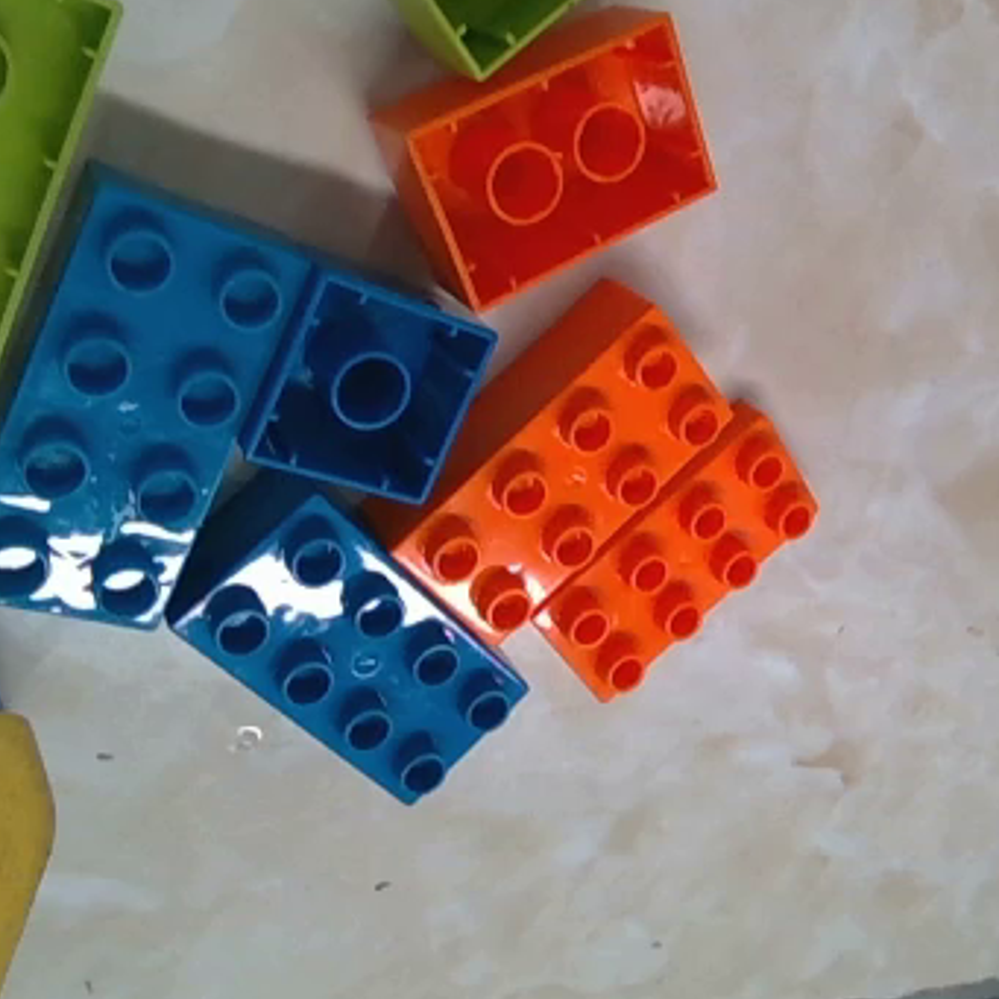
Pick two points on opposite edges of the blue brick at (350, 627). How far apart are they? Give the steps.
Actual size ≈ 3.0 cm
Endpoints: (278, 708), (402, 571)
Size in pixels = √((402 − 278)² + (708 − 571)²) = 185 px
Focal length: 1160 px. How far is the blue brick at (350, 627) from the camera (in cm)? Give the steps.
Depth = focal length × actual size / size in pixels = 1160 × 3.0 / 185 = 18.8 cm
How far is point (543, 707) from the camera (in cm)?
24.8
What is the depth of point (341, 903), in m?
0.239
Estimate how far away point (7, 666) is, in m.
0.190
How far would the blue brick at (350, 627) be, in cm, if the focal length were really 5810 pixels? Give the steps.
Depth = focal length × actual size / size in pixels = 5810 × 3.0 / 185 = 94.2 cm
